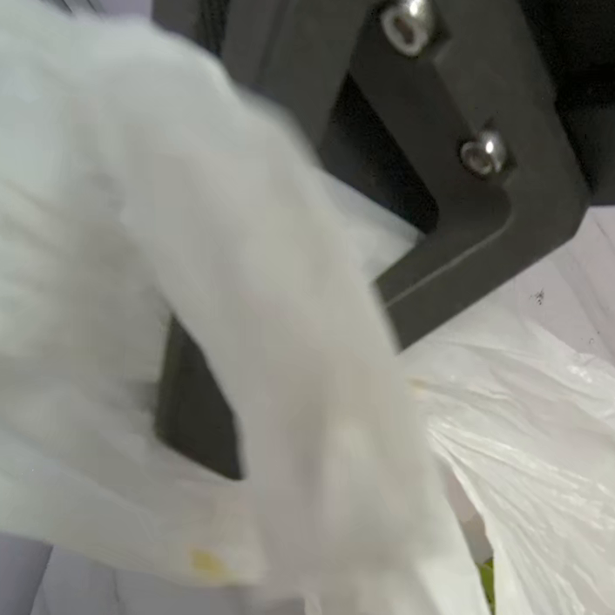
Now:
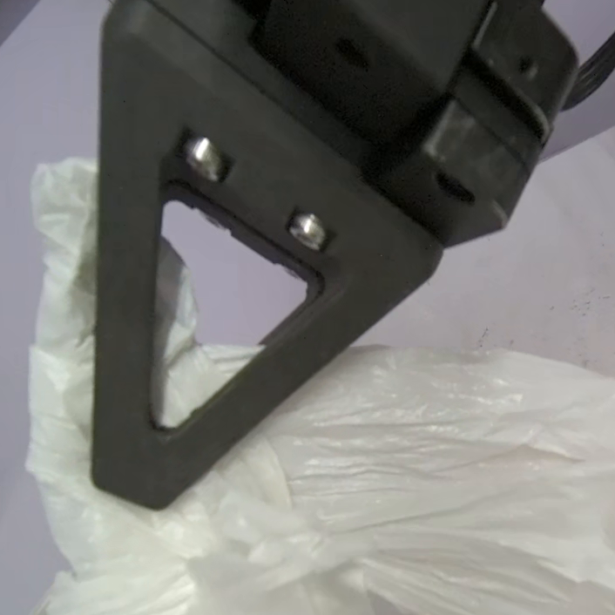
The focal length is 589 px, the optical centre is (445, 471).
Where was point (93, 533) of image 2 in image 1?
moved
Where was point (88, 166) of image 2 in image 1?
moved
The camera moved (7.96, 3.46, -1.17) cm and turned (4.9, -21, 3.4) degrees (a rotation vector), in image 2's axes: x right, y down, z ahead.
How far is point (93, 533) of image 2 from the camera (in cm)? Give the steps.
Same point in image 1: it moved, so can't triangulate
Depth ≈ 12.4 cm
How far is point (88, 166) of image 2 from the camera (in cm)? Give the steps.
Same point in image 1: it moved, so can't triangulate
Depth ≈ 10.8 cm
